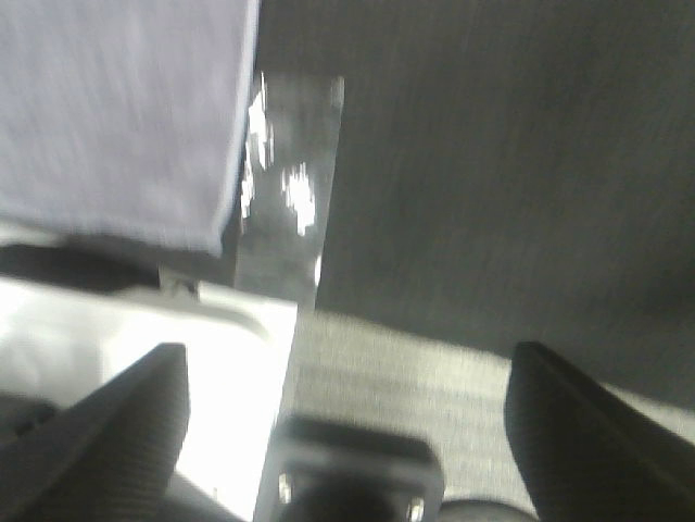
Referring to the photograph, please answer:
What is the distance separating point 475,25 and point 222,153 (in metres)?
0.138

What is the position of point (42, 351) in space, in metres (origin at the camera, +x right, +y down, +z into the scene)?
(-0.272, 0.098, 0.490)

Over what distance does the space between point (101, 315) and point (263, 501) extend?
285mm

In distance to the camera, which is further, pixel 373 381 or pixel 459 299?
pixel 373 381

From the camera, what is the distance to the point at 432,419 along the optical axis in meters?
1.101

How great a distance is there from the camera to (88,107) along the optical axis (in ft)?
0.893

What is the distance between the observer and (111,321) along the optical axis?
0.488m

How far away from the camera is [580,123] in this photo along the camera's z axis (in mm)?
270

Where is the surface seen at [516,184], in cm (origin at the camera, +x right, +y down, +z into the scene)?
(8.7, -3.0, 28.0)

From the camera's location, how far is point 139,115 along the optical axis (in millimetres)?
273

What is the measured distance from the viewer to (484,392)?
108.0 cm

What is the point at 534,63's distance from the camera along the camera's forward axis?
26.1 centimetres

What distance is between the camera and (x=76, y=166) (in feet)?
0.926

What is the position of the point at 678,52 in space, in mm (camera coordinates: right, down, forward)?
(156, -89, 259)

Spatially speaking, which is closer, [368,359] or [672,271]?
[672,271]

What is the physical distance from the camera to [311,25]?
0.847ft

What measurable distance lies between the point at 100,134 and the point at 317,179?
0.366ft

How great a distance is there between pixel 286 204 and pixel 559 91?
0.147m

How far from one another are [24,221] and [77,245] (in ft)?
0.094

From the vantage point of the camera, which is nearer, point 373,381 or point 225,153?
point 225,153

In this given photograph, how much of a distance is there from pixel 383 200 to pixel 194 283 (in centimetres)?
11.4
